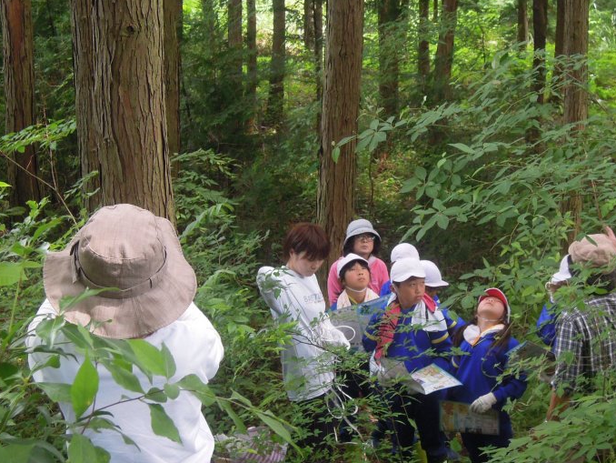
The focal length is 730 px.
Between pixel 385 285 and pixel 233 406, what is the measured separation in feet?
6.04

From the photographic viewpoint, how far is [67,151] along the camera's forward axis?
12656 mm

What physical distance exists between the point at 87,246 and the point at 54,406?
1.29 m

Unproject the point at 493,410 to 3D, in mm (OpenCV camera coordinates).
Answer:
(1248, 1199, 4928)

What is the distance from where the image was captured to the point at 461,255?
11.3 meters

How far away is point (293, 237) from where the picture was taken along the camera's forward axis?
15.8 feet

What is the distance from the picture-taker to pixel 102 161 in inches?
151

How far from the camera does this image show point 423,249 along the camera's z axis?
459 inches

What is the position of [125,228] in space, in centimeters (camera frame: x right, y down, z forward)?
(-56, -1, 225)

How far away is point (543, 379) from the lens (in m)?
4.53

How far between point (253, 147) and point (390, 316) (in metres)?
9.74

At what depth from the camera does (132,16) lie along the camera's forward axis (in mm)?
3676

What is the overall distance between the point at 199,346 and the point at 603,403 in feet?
5.89

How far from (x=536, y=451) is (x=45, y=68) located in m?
11.7

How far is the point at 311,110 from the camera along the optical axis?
40.0 ft

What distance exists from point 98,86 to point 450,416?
3.21 metres

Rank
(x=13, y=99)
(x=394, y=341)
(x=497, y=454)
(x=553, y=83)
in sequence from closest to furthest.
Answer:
1. (x=497, y=454)
2. (x=553, y=83)
3. (x=394, y=341)
4. (x=13, y=99)

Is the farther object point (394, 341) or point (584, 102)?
point (584, 102)

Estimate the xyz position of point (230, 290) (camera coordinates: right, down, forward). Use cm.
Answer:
(-55, 42, 520)

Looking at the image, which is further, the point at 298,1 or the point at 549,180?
the point at 298,1

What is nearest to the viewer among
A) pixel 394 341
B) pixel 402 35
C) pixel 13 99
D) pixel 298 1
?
pixel 394 341

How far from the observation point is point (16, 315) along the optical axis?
4181mm

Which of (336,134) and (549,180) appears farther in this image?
(336,134)
